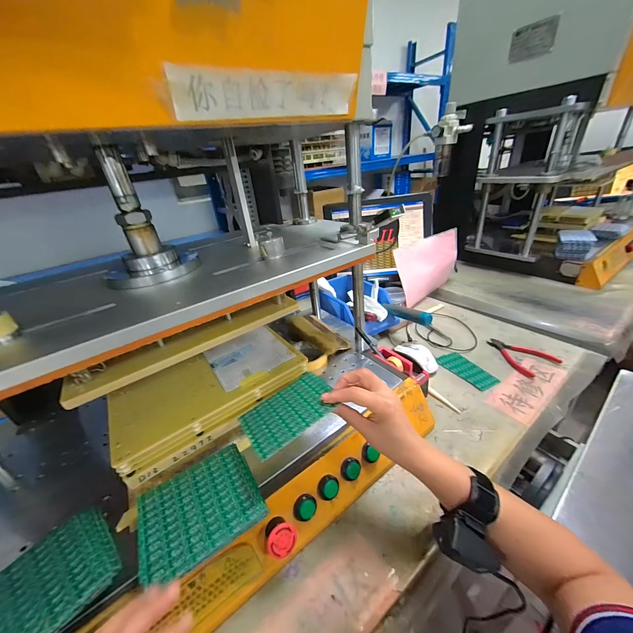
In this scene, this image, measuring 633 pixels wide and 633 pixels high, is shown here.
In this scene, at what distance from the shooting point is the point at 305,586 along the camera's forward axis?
1.125 feet

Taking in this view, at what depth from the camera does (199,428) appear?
1.278 ft

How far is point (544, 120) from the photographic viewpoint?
1066mm

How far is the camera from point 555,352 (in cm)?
65.0

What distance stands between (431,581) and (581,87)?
1.171m

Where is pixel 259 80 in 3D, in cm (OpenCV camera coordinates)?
(-5.7, -23.6, 27.1)

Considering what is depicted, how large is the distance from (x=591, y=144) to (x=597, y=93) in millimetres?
638

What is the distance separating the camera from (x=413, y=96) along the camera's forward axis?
222.3 centimetres

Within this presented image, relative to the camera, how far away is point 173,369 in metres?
0.474

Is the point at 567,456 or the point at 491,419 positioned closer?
the point at 491,419

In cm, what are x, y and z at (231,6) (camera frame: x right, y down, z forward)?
(-7.1, -25.8, 22.5)

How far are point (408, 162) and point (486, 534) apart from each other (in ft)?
9.050

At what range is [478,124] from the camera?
3.145 feet

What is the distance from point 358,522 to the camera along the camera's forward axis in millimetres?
394

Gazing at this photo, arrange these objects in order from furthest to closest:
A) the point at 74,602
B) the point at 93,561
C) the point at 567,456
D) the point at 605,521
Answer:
the point at 567,456
the point at 605,521
the point at 93,561
the point at 74,602

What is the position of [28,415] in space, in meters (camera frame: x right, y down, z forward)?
(-0.546, 0.188, 0.514)

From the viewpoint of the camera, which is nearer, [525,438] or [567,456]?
[525,438]

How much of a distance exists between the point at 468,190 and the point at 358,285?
0.868 metres

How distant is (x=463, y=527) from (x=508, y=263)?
1067 mm

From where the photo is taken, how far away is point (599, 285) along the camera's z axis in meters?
0.888

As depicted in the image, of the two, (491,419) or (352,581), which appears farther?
(491,419)

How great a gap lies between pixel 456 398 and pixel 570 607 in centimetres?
33.0

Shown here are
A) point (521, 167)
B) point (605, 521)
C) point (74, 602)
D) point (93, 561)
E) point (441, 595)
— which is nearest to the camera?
point (74, 602)
